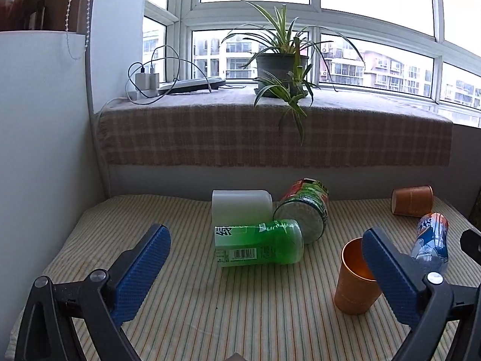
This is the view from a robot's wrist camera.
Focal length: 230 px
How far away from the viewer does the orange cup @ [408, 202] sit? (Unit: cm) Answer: Somewhere near 40 centimeters.
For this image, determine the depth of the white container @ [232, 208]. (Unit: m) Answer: 0.35 meters.
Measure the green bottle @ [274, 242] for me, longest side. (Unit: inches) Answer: I make the green bottle @ [274, 242] about 4 inches.
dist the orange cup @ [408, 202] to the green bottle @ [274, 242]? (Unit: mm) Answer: ~298 millimeters
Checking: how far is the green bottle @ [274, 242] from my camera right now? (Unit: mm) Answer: Roughly 288 millimeters.
